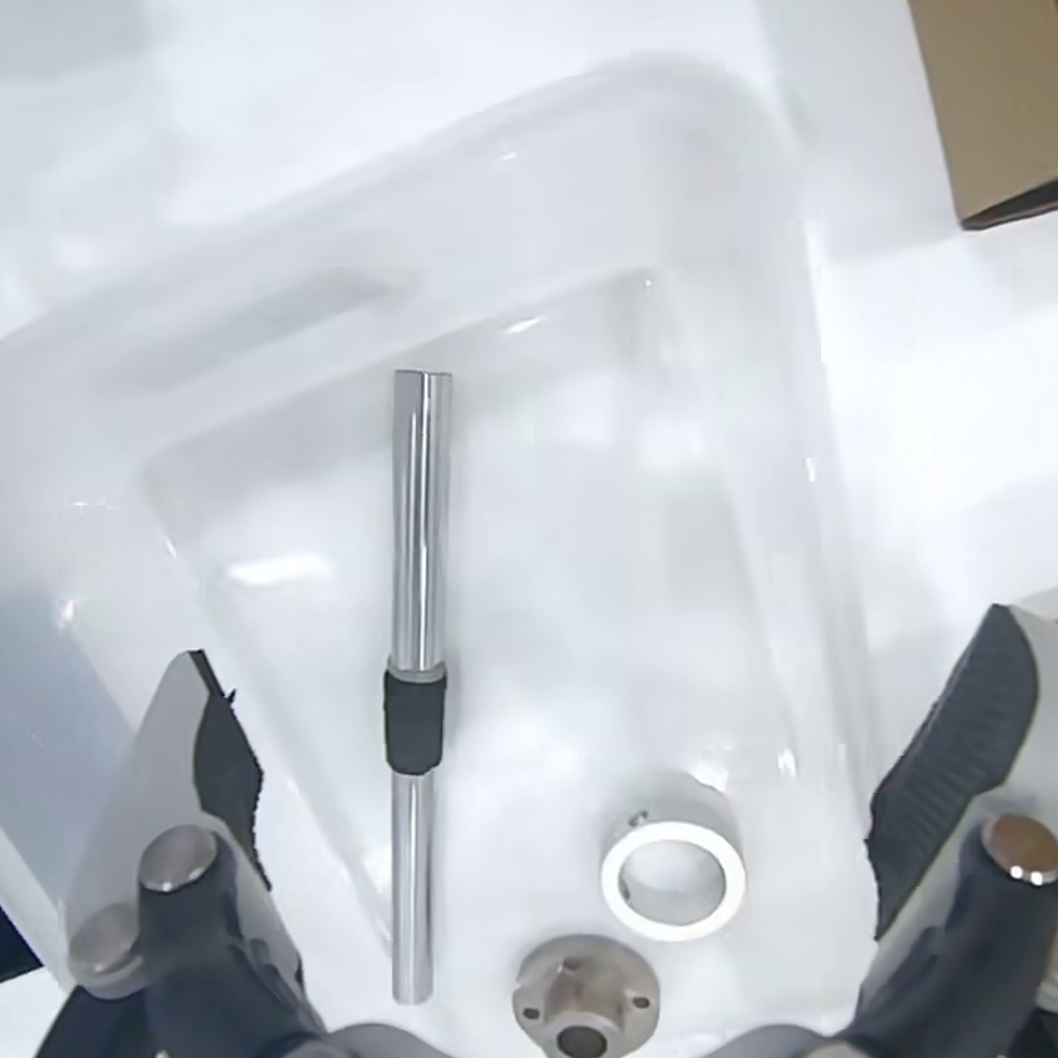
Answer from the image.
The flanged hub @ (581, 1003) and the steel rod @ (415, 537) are 6.9 in apart.
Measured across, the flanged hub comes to 1.8 in.
